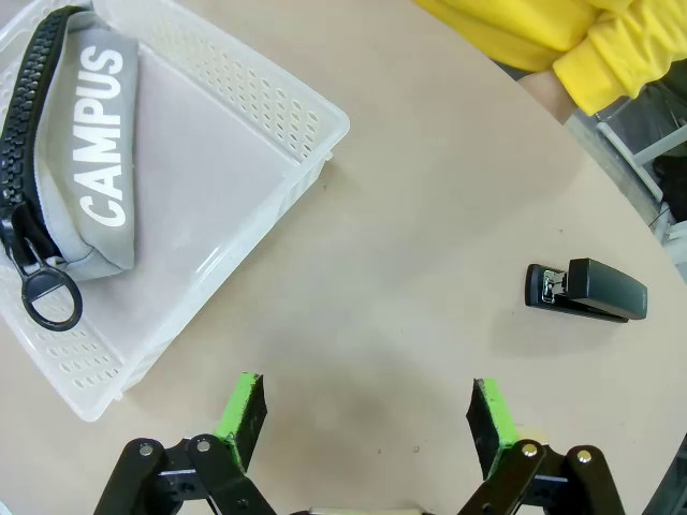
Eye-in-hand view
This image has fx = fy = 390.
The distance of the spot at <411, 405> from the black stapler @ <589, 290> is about 132 mm.
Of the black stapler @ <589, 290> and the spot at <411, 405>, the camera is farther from the spot at <411, 405>.
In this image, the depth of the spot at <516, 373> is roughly 238 mm.
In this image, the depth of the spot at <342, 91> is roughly 274 mm.
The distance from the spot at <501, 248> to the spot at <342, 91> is 162 mm.
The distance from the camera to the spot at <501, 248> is 252 mm.
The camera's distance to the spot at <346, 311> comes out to 246 mm.
